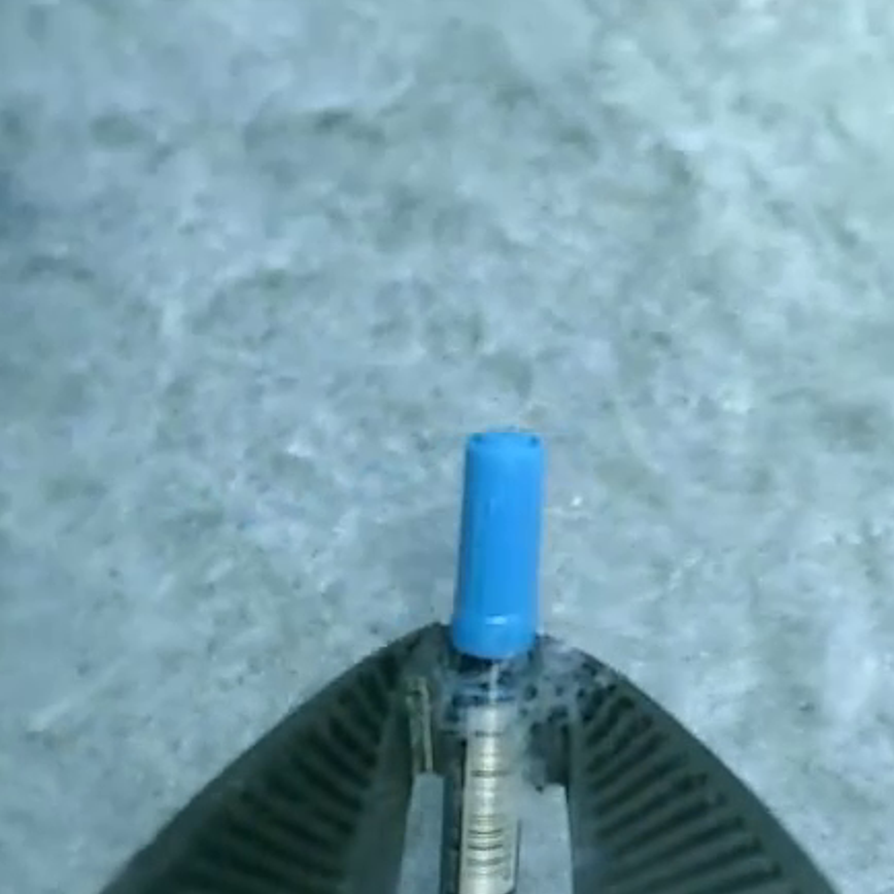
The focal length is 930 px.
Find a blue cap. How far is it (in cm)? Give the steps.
Pixel: (501, 532)
Endpoints: (494, 660), (505, 434)
Size in pixels = √((505 - 494)² + (660 - 434)²) = 226 px
Real size ≈ 2.8 cm
Distance from the camera = focal length · real size / size in pixels = 930 · 2.8 / 226 = 11.5 cm
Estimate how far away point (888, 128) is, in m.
0.136
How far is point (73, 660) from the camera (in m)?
0.146
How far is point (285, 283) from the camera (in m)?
0.137
